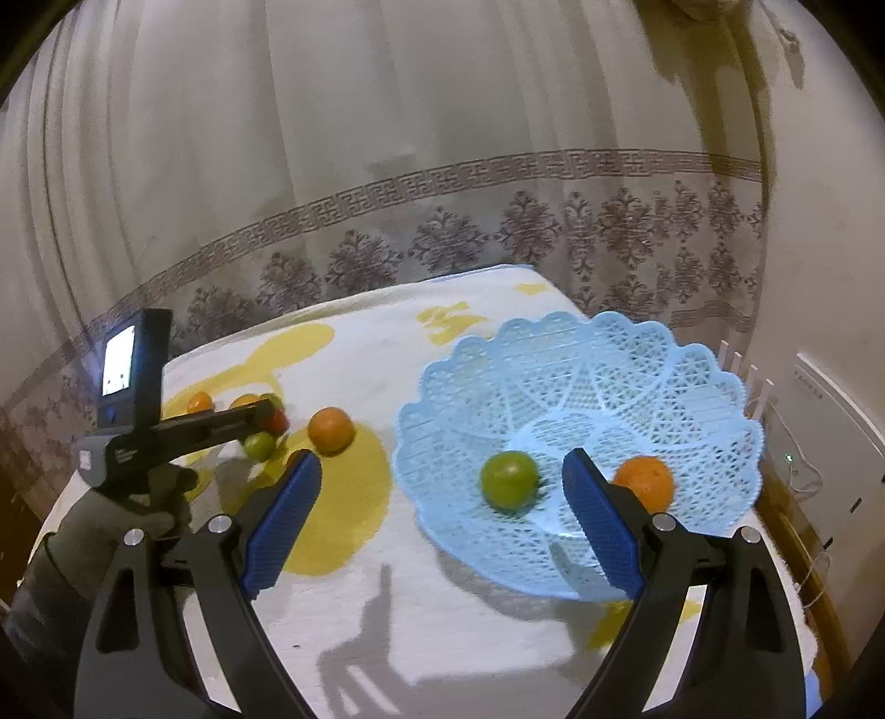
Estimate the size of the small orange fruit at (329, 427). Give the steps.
Real span ~ 3.8 cm
Endpoints: (318, 410), (343, 449)
Span in pixels = sqrt((343 - 318)**2 + (449 - 410)**2) = 46 px
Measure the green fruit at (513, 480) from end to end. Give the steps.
Real span ~ 3.3 cm
Endpoints: (480, 480), (539, 480)
Span in pixels = 539 - 480 = 59 px
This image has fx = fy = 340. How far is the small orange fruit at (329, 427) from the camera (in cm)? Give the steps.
Depth = focal length * real span / span in pixels = 340 * 3.8 / 46 = 28.1 cm
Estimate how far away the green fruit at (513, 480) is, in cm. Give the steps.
Depth = focal length * real span / span in pixels = 340 * 3.3 / 59 = 19.0 cm
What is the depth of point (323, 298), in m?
0.625
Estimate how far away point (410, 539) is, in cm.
19.0
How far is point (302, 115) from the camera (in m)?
0.425
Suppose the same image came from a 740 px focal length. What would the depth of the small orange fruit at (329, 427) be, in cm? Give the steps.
Depth = focal length * real span / span in pixels = 740 * 3.8 / 46 = 61.1 cm
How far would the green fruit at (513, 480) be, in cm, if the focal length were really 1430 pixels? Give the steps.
Depth = focal length * real span / span in pixels = 1430 * 3.3 / 59 = 80.0 cm
